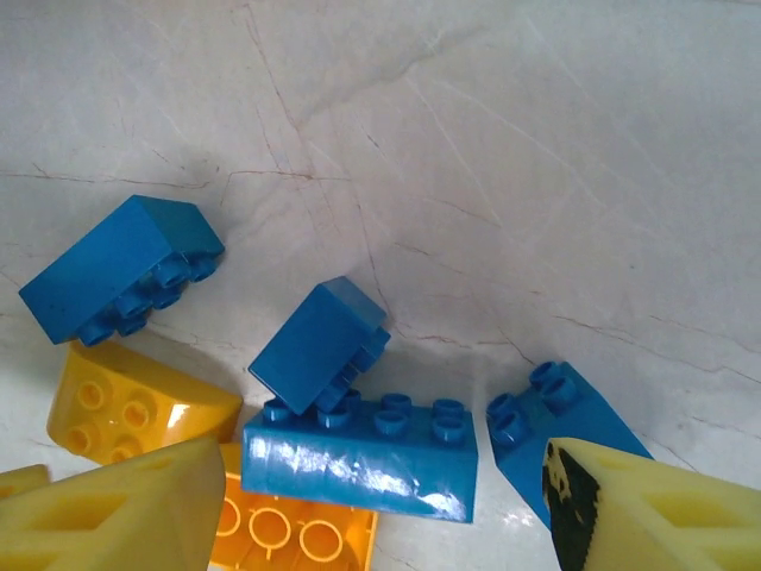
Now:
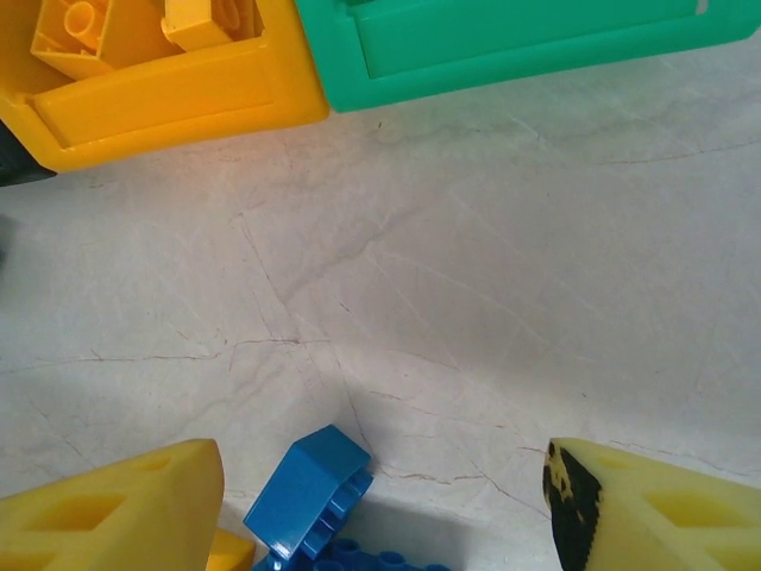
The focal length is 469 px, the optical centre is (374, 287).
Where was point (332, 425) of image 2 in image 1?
[344, 277]
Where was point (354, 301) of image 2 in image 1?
[386, 135]
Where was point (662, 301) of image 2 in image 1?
[738, 174]
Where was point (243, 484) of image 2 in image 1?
[232, 335]
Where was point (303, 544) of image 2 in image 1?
[318, 399]
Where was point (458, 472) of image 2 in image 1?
[482, 337]
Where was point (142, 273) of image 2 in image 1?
[104, 69]
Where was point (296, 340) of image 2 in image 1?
[309, 176]
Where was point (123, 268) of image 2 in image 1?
[76, 59]
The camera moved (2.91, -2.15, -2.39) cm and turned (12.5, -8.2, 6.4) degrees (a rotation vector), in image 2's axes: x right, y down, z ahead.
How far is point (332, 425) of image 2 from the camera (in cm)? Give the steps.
Match in image 1: (344, 277)
Lens distortion: small
Without the rotation = (344, 277) rotated by (-12.5, 8.2, -6.4) degrees = (416, 380)
Parallax in x = 416 - 332 = 84 px
Pixels from centre = 416 - 374 = 42 px
Depth = (focal length × move right - pixels from centre × move ahead) / parallax = (469 × 2.91 - 42 × (-2.39)) / 84 = (1364.79 - (-100.38)) / 84 = 1465.17 / 84 = 17.4 cm
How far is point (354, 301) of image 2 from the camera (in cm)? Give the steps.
Match in image 1: (386, 135)
Lens distortion: small
Without the rotation = (386, 135) rotated by (-12.5, 8.2, -6.4) degrees = (441, 237)
Parallax in x = 441 - 354 = 87 px
Pixels from centre = 441 - 374 = 67 px
Depth = (focal length × move right - pixels from centre × move ahead) / parallax = (469 × 2.91 - 67 × (-2.39)) / 87 = (1364.79 - (-160.13)) / 87 = 1524.92 / 87 = 17.5 cm
